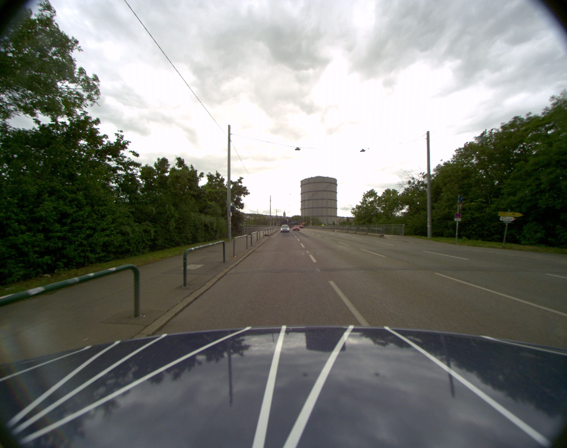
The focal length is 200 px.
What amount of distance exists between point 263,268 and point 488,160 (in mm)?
30532

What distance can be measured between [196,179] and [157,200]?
15.6 feet

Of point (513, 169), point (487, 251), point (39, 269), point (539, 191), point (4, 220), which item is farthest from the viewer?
point (513, 169)

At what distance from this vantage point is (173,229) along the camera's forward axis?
11397mm

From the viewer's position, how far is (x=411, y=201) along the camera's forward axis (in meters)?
26.8

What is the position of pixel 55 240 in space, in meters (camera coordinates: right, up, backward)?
(-6.16, -0.37, -5.36)

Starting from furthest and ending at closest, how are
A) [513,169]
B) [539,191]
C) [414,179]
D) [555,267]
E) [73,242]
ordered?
[414,179] > [513,169] > [539,191] > [555,267] > [73,242]

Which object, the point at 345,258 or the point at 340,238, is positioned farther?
the point at 340,238

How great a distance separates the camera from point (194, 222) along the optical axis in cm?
1387

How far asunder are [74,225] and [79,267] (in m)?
1.56

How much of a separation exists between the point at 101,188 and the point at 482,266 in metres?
14.5

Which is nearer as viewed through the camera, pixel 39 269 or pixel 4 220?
pixel 4 220

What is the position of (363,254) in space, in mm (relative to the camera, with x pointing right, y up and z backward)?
(4128, -1501, -10458)

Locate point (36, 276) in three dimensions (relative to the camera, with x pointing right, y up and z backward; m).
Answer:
(-6.75, -1.37, -5.41)

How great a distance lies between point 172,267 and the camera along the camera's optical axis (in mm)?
7259

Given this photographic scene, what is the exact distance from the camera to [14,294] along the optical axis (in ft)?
14.5

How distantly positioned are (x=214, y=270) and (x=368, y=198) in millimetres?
38982

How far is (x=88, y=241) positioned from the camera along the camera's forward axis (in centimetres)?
693

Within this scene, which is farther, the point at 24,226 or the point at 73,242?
the point at 73,242

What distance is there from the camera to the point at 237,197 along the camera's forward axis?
2476cm

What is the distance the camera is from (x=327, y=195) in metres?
70.2

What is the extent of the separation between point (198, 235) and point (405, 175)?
85.9 feet

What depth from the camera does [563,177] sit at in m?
13.5
